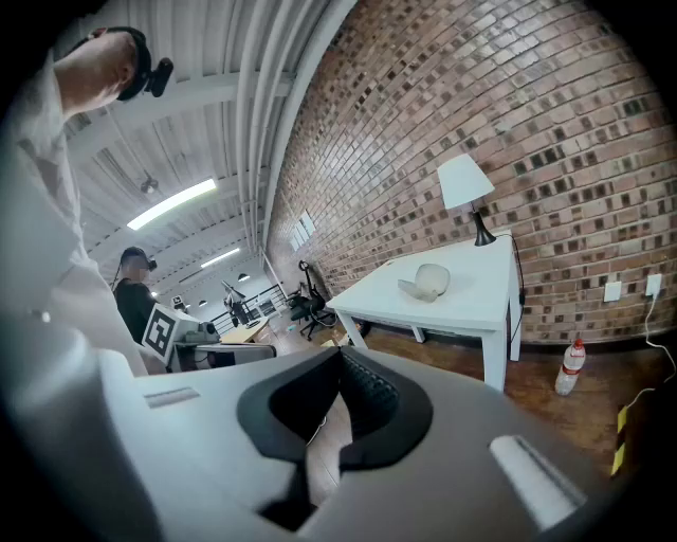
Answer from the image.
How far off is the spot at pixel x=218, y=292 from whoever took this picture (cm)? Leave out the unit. 398
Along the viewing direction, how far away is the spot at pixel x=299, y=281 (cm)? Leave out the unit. 360
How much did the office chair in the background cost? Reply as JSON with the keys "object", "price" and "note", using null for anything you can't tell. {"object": "office chair", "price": null, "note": "The price can't be told from the photo."}
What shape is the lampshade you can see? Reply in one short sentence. The lampshade is a tapered cone with a flat top, narrower at the top than at the bottom.
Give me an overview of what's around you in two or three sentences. I'm in a large indoor space with a brick wall on the right and a white ceiling with long strip lights and pipes. A white table with a lamp and a pale object on it stands by the wall, with a bottle on the wooden floor nearby. On the left are two people wearing head-mounted gear, with an office chair and other furniture further back.
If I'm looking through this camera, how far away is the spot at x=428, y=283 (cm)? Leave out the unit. 45
